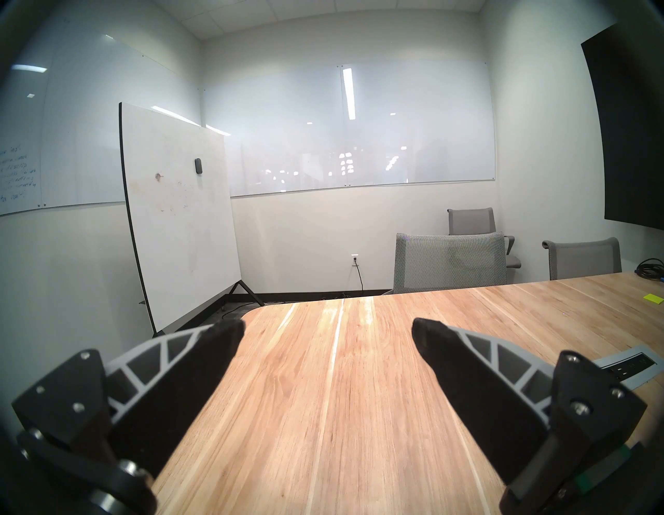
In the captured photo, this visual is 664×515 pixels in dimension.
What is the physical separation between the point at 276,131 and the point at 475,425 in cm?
279.7

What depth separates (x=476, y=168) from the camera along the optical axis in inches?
91.10

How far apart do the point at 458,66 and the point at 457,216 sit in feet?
4.86

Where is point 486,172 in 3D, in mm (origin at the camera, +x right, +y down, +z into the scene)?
(1529, -813, 2309)

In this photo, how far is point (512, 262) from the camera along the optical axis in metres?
2.01

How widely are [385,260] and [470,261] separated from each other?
1.59 metres

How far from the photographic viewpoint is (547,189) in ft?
5.19

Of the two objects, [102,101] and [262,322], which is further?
[102,101]

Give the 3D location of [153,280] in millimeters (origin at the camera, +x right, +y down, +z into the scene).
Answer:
(-1169, 163, 1558)

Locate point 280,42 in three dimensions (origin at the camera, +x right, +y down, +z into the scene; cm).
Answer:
(-50.7, -217.1, 227.4)

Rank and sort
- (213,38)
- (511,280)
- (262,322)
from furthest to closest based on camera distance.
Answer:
(213,38), (511,280), (262,322)

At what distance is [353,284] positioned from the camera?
268.7 cm

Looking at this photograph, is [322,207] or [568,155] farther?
[322,207]

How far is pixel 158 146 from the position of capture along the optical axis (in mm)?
1569

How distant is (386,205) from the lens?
8.167 ft

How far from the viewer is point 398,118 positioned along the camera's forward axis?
2314 millimetres

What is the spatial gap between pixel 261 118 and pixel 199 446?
277.0cm

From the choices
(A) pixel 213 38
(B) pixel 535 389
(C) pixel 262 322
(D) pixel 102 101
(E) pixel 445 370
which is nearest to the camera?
(B) pixel 535 389

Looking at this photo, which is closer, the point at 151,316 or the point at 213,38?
the point at 151,316

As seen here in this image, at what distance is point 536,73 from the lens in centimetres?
142.2

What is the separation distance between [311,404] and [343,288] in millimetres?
2317

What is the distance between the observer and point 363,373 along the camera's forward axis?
47.6 centimetres

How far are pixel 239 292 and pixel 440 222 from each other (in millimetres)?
2271
